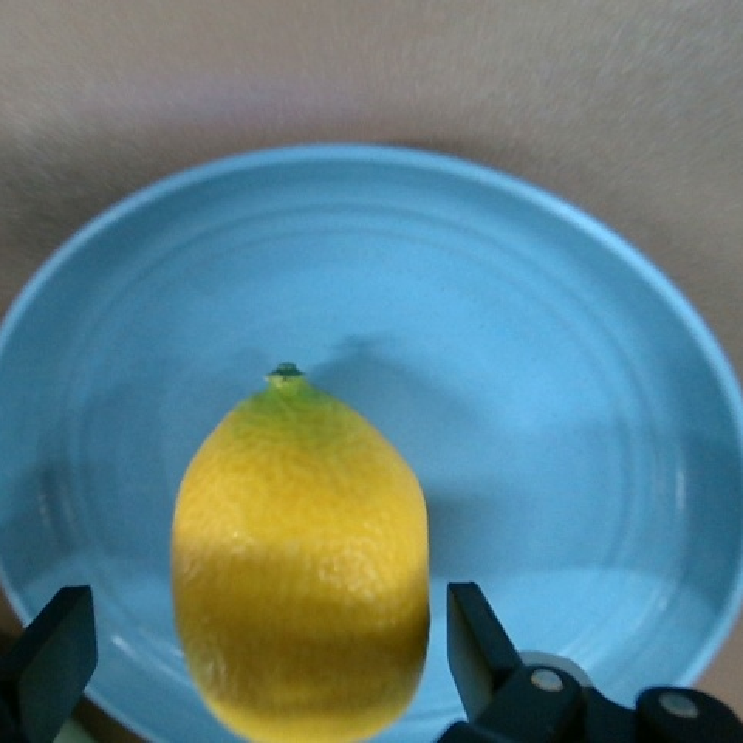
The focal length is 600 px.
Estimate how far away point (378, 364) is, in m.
0.158
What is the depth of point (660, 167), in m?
0.138
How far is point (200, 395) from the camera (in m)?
0.169
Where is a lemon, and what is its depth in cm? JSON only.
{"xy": [301, 559], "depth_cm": 12.2}
